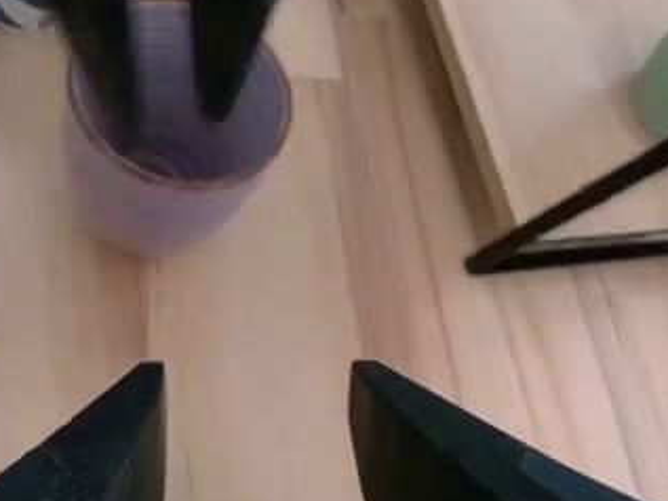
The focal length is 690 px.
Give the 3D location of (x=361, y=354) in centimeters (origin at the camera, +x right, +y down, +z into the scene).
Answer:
(1.3, 5.4, 35.7)

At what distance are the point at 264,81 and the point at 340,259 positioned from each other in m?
0.131

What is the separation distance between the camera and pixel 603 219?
0.396 meters

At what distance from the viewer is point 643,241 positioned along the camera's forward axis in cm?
46.0

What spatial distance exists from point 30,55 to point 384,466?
33.0 cm

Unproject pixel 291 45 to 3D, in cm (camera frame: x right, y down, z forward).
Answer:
(-2.7, -12.4, 41.7)

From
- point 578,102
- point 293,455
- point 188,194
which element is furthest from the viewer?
point 578,102

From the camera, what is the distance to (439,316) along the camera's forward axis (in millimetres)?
385

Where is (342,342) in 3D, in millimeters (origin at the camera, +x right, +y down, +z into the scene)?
(3, 47, 355)

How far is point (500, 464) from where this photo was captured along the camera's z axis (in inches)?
2.93

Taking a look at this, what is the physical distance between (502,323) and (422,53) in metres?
0.179

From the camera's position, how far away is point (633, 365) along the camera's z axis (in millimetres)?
427

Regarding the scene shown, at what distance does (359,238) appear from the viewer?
0.383 m

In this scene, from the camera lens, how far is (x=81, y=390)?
11.44 inches

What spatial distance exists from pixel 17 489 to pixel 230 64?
163mm

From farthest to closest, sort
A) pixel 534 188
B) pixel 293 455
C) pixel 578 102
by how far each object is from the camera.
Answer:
pixel 578 102 → pixel 534 188 → pixel 293 455

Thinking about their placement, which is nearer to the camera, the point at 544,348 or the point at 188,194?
the point at 188,194

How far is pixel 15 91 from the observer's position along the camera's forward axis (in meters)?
0.332

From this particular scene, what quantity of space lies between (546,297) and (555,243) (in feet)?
0.144

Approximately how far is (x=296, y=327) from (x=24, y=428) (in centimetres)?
14.0

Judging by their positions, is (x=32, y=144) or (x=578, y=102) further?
(x=578, y=102)

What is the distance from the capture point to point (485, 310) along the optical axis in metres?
0.399

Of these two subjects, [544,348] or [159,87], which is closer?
[159,87]
